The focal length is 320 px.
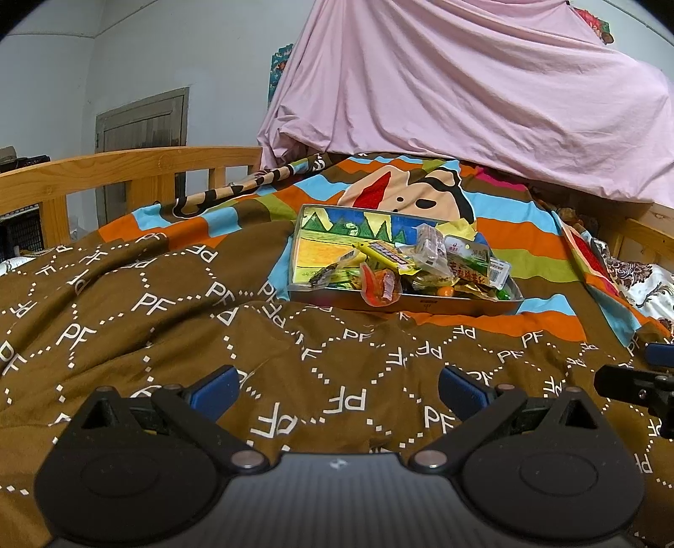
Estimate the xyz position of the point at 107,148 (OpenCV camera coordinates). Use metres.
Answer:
(-1.495, -0.927, 1.429)

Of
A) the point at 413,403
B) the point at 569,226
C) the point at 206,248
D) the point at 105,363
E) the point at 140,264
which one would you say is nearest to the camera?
the point at 105,363

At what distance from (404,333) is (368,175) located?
50.2cm

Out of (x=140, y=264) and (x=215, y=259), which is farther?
(x=215, y=259)

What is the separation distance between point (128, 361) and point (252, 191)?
1.683 ft

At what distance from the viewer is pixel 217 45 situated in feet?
3.446

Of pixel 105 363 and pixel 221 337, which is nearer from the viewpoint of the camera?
pixel 105 363

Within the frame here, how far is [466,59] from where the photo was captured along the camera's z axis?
0.670m

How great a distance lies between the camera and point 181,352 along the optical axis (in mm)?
226

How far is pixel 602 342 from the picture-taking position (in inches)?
12.69

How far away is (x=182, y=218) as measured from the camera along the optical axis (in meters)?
0.492

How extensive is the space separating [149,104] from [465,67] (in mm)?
1575

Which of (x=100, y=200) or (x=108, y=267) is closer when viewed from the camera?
(x=108, y=267)

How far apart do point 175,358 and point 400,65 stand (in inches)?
40.45

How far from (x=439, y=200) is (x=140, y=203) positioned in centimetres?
61.4

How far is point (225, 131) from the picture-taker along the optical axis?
1211 millimetres

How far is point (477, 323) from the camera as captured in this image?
1.270 feet

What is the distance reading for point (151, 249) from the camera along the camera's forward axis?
0.978ft

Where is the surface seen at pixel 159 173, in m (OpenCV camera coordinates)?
(-0.346, -0.228, 0.495)

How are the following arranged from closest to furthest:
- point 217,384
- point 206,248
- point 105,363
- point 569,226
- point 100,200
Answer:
1. point 217,384
2. point 105,363
3. point 206,248
4. point 569,226
5. point 100,200

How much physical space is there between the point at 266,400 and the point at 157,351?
0.097 metres

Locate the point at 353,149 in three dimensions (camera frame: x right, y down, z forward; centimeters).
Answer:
(4.1, -43.3, 87.7)

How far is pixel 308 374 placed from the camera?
25.3 centimetres
